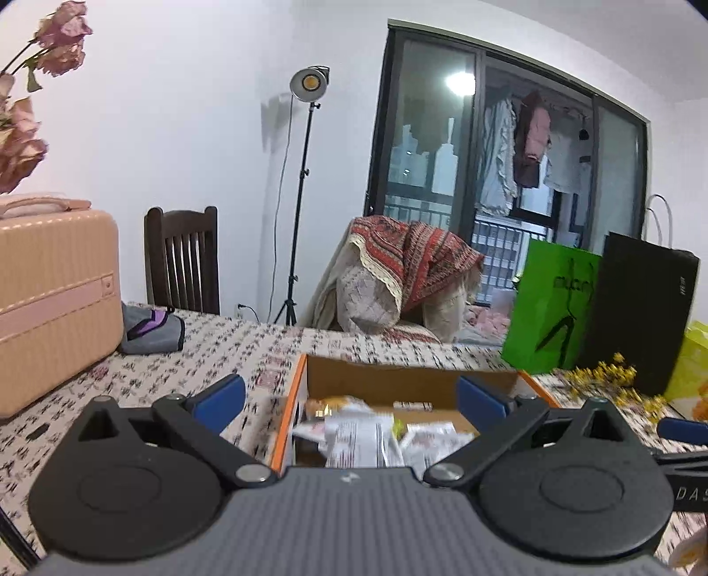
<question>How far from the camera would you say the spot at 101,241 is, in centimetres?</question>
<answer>Around 38.1 cm</answer>
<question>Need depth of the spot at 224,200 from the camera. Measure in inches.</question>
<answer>Around 49.8 in</answer>
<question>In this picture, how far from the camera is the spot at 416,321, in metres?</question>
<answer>Around 1.332 m</answer>
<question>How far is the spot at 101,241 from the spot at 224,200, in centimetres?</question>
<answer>Around 95.1 cm</answer>
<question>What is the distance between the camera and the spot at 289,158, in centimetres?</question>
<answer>Around 167.4 cm</answer>
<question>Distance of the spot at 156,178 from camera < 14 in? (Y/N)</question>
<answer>N</answer>
